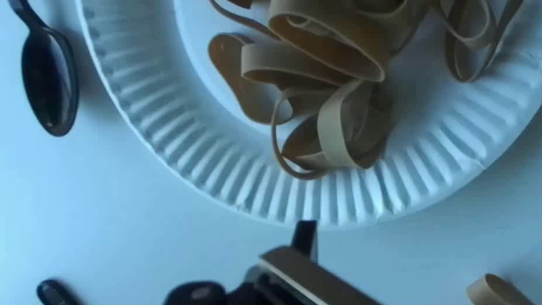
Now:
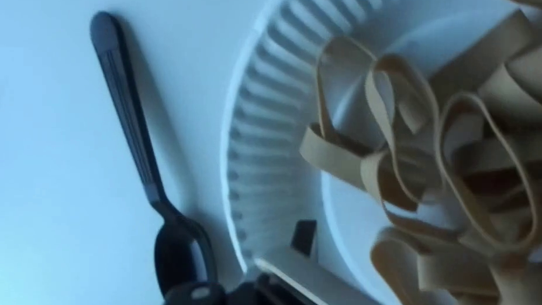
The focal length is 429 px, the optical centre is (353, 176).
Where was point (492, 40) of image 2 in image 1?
out of view
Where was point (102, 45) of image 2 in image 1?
out of view
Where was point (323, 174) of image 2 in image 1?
out of view
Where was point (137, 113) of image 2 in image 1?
out of view
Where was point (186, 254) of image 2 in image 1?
[51, 63]
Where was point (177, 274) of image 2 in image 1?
[43, 83]
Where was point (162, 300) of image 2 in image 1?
[37, 120]
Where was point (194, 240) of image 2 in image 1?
[57, 49]
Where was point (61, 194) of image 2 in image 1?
out of view
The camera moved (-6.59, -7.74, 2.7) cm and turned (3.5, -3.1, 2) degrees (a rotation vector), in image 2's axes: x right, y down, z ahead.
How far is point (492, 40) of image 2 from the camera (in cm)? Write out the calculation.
In image 1: out of view, so can't triangulate
Estimated depth ~ 14.9 cm
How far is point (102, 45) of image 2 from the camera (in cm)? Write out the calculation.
In image 1: out of view, so can't triangulate
Estimated depth ~ 19.3 cm
